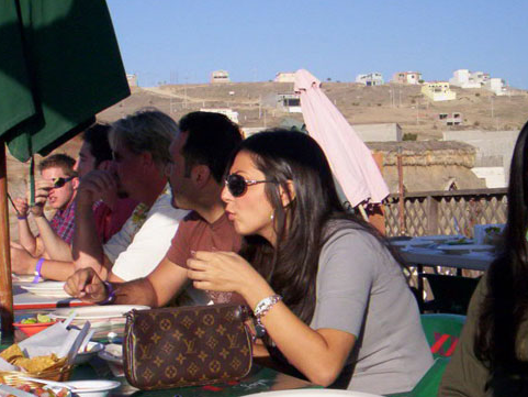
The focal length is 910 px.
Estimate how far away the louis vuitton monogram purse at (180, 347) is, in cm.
233.2
